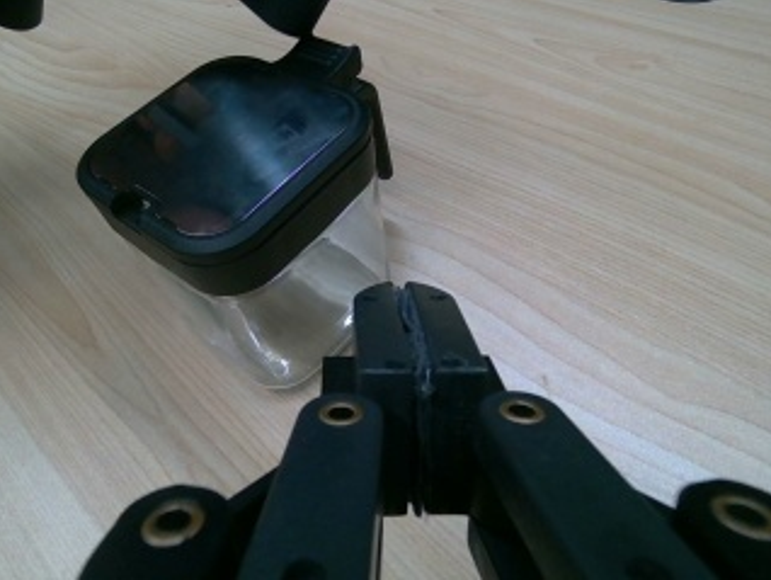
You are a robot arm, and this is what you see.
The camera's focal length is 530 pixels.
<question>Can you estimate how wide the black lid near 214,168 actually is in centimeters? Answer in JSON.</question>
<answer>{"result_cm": 7.3}</answer>
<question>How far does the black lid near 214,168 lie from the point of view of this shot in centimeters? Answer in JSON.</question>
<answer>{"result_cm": 14.7}</answer>
